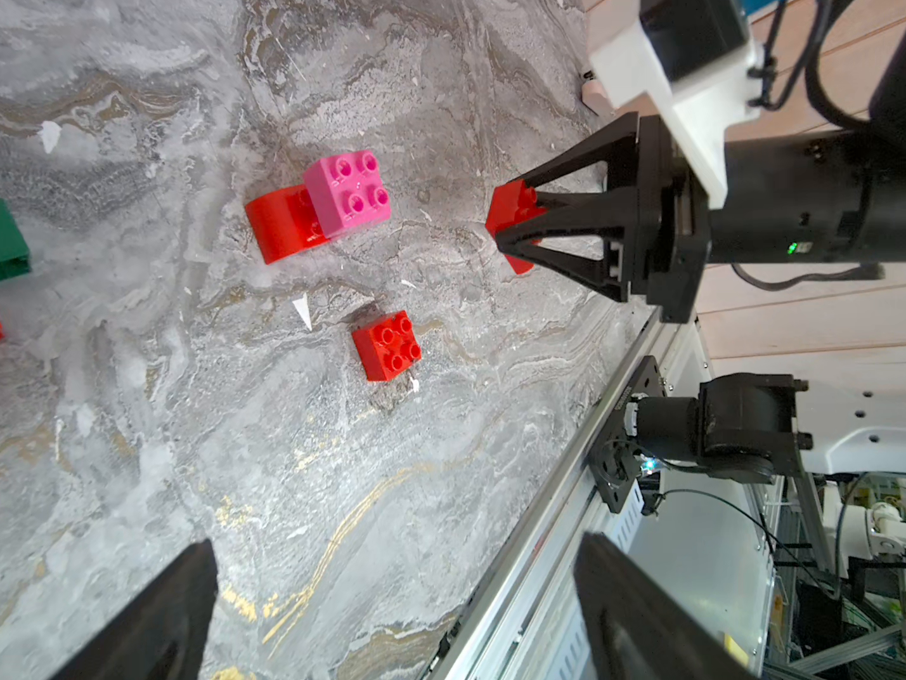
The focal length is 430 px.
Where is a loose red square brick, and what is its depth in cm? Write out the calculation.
Pixel: (388, 344)
Edge pixels: (360, 358), (415, 338)
Size in the image = √((415 - 360)² + (358 - 338)²) = 59 px
Actual size ≈ 3.6 cm
Depth = focal length × actual size / size in the image = 430 × 3.6 / 59 = 26.2 cm
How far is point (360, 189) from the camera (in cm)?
20.6
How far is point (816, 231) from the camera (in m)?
0.19
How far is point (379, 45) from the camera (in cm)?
30.4
